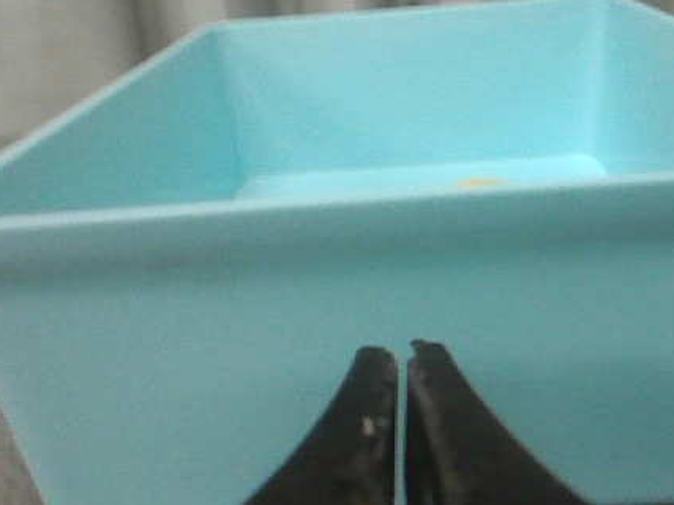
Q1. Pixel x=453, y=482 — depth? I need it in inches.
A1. About 3.0in

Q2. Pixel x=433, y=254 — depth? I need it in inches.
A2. About 6.8in

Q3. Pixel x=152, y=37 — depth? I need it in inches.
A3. About 26.6in

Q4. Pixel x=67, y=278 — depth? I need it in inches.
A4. About 7.0in

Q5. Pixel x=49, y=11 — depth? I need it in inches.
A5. About 24.9in

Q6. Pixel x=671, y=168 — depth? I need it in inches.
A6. About 13.7in

